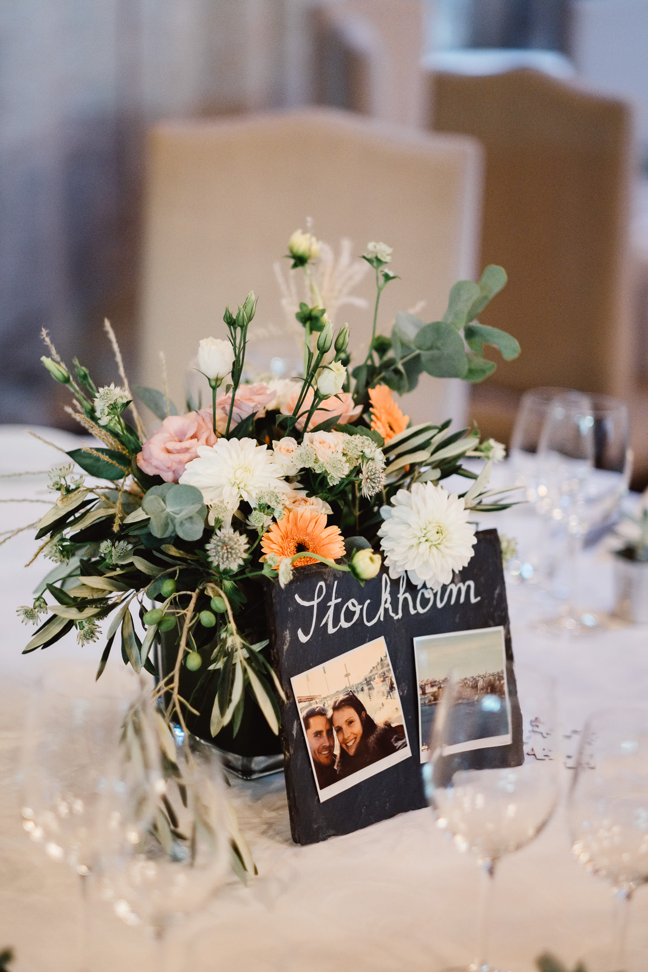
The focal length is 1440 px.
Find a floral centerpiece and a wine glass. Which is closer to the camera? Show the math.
Floral centerpiece: pixel (261, 492), depth ≈ 96.1 cm
Wine glass: pixel (583, 480), depth ≈ 134.7 cm
Compare the depths: 96.1 < 134.7
Closer: floral centerpiece
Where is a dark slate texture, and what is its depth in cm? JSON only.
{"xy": [401, 655], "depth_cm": 102.9}
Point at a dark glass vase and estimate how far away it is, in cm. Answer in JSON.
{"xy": [231, 748], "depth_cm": 104.8}
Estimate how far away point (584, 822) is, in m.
0.870
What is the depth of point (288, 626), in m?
0.974
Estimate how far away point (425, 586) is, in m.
1.041
